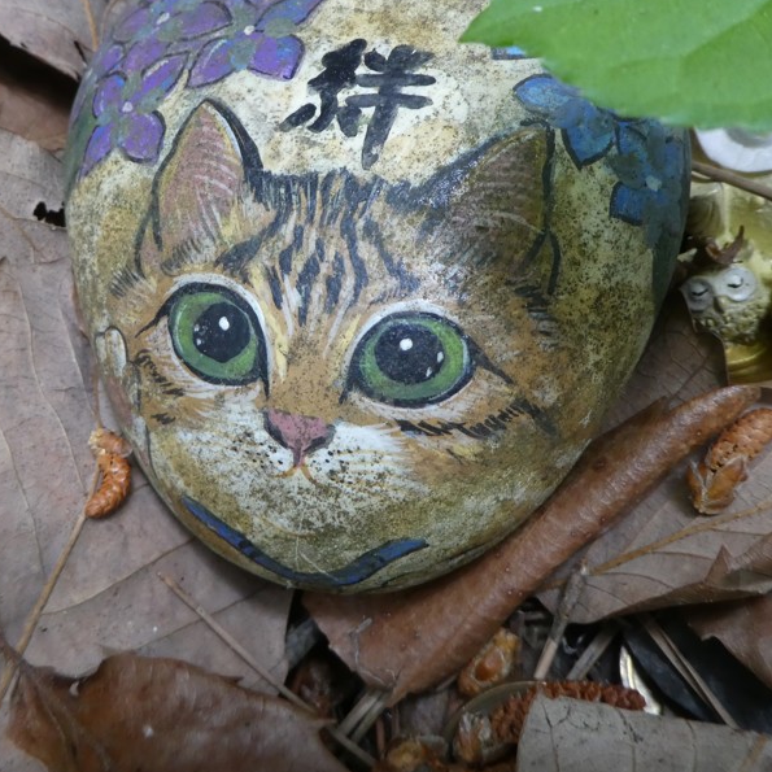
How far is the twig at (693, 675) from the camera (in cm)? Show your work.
Edges: (644, 617), (733, 728)
Physical size ≈ 2.7 cm
Apparent size = √((733 - 644)² + (728 - 617)²) = 142 px
Focal length ≈ 920 px
Distance from the camera = focal length · physical size / apparent size = 920 · 2.7 / 142 = 17.5 cm
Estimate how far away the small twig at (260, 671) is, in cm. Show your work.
Edges: (158, 574), (370, 766)
Physical size ≈ 5.2 cm
Apparent size = √((370 - 158)² + (766 - 574)²) = 286 px
Distance from the camera = focal length · physical size / apparent size = 920 · 5.2 / 286 = 16.7 cm
